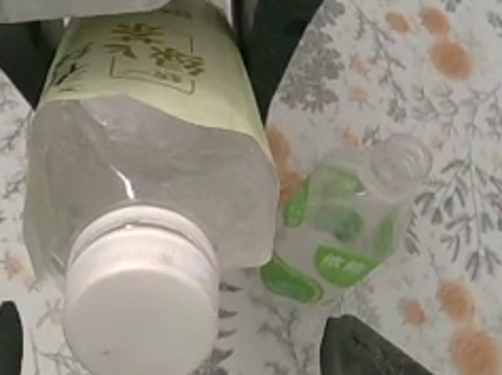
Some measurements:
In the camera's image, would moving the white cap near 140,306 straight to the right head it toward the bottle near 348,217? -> Yes
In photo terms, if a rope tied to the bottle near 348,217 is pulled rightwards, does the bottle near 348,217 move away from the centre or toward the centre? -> Away from the centre
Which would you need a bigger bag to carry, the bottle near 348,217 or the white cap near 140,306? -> The bottle
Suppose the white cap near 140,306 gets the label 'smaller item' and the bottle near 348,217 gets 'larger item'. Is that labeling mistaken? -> No
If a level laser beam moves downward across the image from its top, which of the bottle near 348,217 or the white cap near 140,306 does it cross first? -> The bottle
